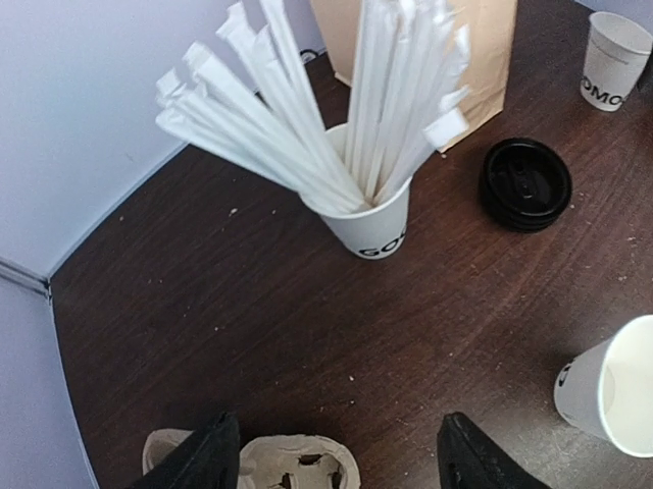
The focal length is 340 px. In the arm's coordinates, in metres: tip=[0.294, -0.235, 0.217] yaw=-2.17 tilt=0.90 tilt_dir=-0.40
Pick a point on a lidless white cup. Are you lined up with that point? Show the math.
Lidless white cup: pixel (597, 387)
Where the gripper would land if it went straight down: (395, 417)
Offset right in the picture ≈ 0.130 m
Offset up in the picture ≈ 0.004 m
Picture right, in the arm's axes = (cos(yaw), sin(yaw)) = (cos(-2.17), sin(-2.17)) = (-0.564, -0.826)
Picture up, in the arm's axes = (-sin(yaw), cos(yaw)) = (0.826, -0.564)
Move = offset right × picture right + offset up × picture up = 0.130 × (-0.564, -0.826) + 0.004 × (0.826, -0.564) = (-0.070, -0.110) m
New position = tip + move = (0.294, -0.235) + (-0.070, -0.110) = (0.224, -0.345) m
Distance to move = √((-0.070)² + (-0.110)²) = 0.130 m
Lined up (within 0.02 m)? 0.130 ≥ 0.02, so no
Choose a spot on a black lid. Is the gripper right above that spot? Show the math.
Black lid: pixel (524, 185)
Where the gripper would land if it went straight down: (395, 417)
Offset right in the picture ≈ 0.141 m
Offset up in the picture ≈ 0.194 m
Picture right, in the arm's axes = (cos(yaw), sin(yaw)) = (cos(-2.17), sin(-2.17)) = (-0.564, -0.826)
Picture up, in the arm's axes = (-sin(yaw), cos(yaw)) = (0.826, -0.564)
Move = offset right × picture right + offset up × picture up = 0.141 × (-0.564, -0.826) + 0.194 × (0.826, -0.564) = (0.081, -0.226) m
New position = tip + move = (0.294, -0.235) + (0.081, -0.226) = (0.375, -0.461) m
Distance to move = √(0.081² + (-0.226)²) = 0.240 m
Lined up (within 0.02 m)? 0.240 ≥ 0.02, so no
